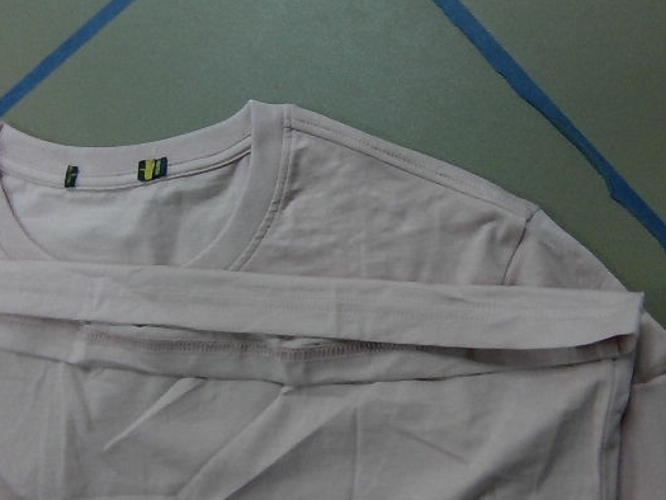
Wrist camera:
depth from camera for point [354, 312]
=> around 28.7 centimeters
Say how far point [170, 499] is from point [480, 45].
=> around 27.4 centimeters
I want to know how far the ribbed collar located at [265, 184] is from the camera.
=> around 30.7 centimeters
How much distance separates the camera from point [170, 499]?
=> around 29.2 centimeters
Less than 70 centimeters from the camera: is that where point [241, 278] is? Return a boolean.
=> true
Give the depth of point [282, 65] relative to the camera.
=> around 31.5 centimeters
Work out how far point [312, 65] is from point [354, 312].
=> around 13.2 centimeters
